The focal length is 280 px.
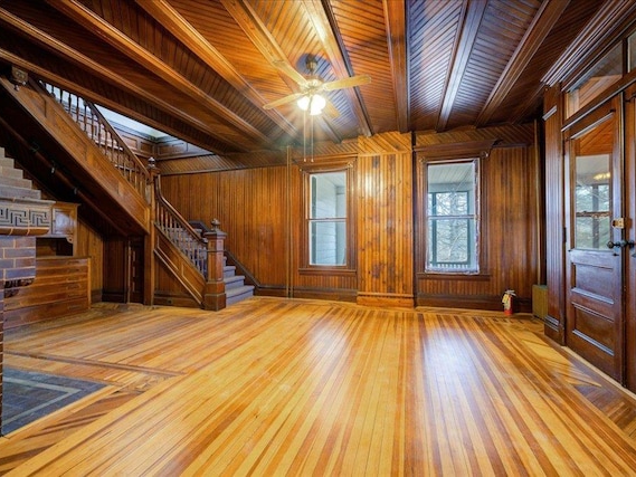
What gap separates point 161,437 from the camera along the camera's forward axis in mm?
1620

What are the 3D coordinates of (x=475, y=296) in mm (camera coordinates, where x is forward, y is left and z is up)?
(4561, -2567, -943)

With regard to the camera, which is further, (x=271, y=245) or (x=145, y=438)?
(x=271, y=245)

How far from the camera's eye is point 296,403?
6.38 ft

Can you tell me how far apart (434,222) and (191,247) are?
5.17m

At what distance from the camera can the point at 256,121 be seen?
14.8 ft

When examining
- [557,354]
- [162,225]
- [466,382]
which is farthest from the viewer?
[162,225]

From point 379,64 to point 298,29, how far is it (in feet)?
3.08

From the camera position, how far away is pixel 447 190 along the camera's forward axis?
6.69 m

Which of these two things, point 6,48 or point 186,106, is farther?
point 186,106

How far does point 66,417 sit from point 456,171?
6516 mm

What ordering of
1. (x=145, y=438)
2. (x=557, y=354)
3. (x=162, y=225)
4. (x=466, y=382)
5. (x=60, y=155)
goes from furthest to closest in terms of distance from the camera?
1. (x=162, y=225)
2. (x=60, y=155)
3. (x=557, y=354)
4. (x=466, y=382)
5. (x=145, y=438)

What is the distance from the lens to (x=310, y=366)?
251 cm

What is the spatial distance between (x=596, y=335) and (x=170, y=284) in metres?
5.57

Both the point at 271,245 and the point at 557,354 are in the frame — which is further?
the point at 271,245

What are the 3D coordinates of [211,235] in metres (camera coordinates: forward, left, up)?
(4.65, 1.72, 0.06)

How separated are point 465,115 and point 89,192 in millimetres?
5854

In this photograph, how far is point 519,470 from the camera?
1346 millimetres

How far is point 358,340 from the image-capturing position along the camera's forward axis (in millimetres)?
3188

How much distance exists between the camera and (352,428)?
168 cm

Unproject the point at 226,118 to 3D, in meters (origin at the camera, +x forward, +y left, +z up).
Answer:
(4.27, 1.37, 1.79)

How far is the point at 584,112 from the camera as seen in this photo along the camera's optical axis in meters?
2.59

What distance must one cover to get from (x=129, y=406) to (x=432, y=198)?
6.71 metres
